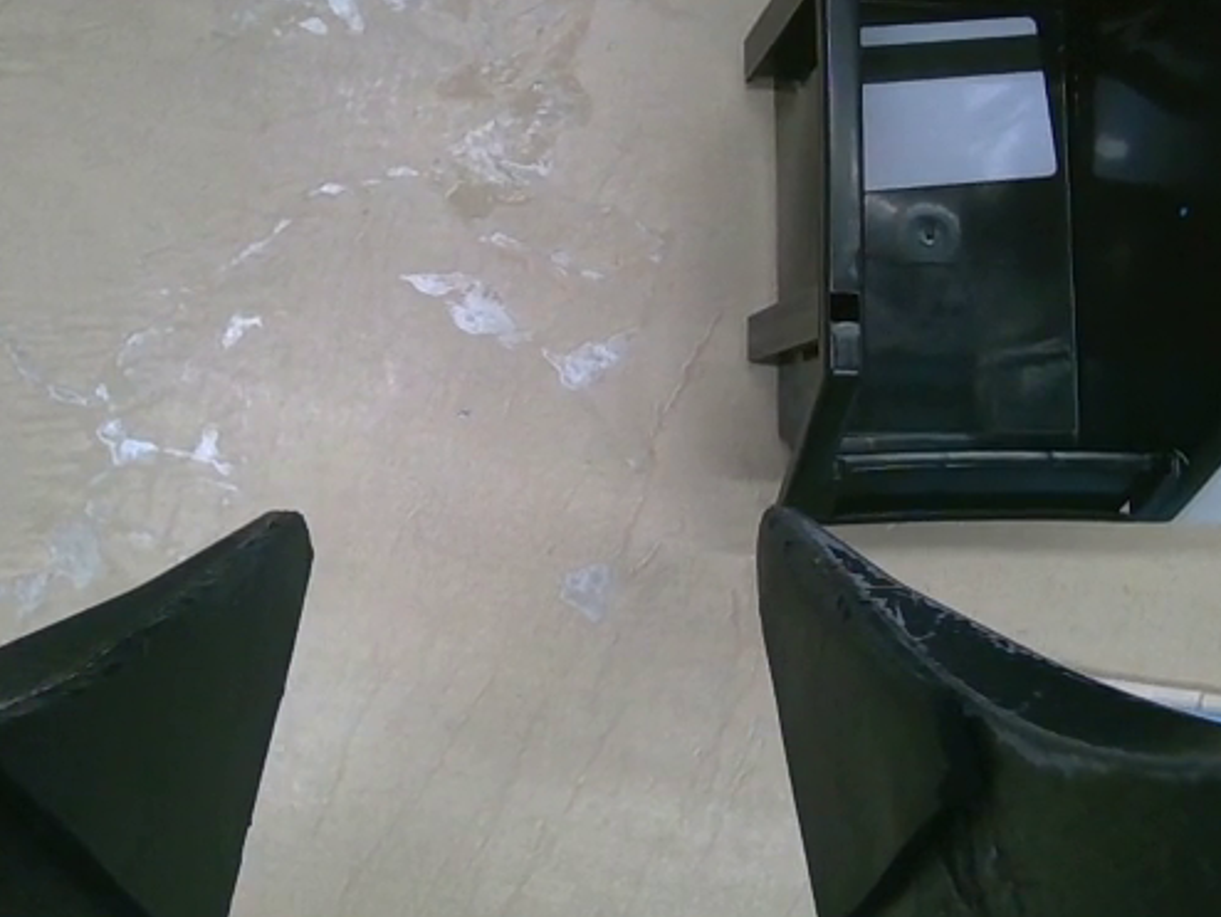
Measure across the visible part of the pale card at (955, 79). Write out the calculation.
Real span: about 5.2 cm
Opposite edges: (952, 24), (962, 182)
Span in pixels = sqrt((962 - 952)^2 + (182 - 24)^2) = 158 px
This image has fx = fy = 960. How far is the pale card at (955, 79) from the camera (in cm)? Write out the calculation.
Distance from the camera = focal length * real span / span in pixels = 960 * 5.2 / 158 = 31.6 cm
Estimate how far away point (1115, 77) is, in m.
0.292
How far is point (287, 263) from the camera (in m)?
0.297
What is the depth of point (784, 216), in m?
0.293
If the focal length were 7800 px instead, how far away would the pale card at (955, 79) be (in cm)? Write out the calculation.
Distance from the camera = focal length * real span / span in pixels = 7800 * 5.2 / 158 = 256.7 cm
